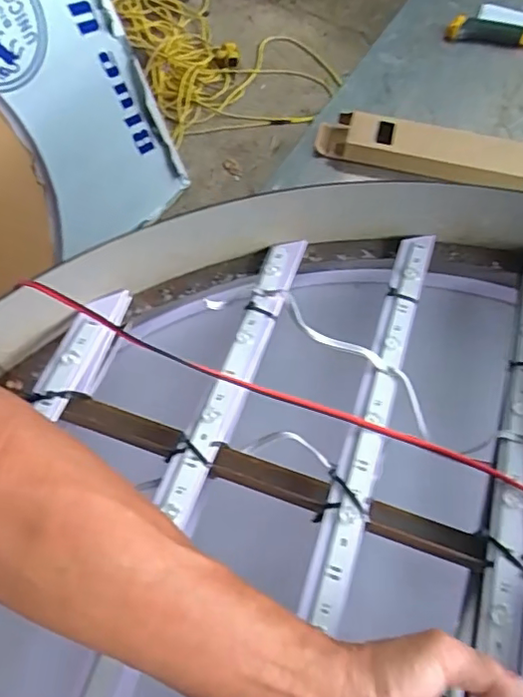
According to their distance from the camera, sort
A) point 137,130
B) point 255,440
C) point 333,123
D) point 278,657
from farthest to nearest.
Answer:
1. point 137,130
2. point 333,123
3. point 255,440
4. point 278,657

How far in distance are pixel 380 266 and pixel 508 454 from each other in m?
0.234

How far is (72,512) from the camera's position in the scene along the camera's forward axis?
27.0 cm

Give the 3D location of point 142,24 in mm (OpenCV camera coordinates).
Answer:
(-422, -1153, 1961)

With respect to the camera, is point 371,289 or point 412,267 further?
point 371,289

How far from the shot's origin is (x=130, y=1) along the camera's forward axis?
1.958 metres

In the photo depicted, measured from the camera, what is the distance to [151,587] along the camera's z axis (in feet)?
0.914

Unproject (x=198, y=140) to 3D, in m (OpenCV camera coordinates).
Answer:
(-0.203, -0.675, 1.802)

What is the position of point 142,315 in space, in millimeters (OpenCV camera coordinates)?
(-105, -30, 507)

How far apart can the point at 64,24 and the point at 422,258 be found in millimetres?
1118

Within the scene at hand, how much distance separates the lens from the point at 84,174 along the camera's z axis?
1.563 meters

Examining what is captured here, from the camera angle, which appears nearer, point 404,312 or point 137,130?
point 404,312

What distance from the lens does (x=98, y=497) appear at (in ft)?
0.912

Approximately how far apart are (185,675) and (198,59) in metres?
2.051

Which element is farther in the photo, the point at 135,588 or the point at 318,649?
the point at 318,649

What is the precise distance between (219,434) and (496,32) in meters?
0.770

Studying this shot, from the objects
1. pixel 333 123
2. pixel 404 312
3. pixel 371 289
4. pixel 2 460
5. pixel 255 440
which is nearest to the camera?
pixel 2 460

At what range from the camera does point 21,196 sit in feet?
3.883

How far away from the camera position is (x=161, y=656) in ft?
0.922

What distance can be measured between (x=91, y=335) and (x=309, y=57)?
1795mm

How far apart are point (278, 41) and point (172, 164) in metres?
0.788

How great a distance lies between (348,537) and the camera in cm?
38.9

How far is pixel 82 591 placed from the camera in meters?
0.268
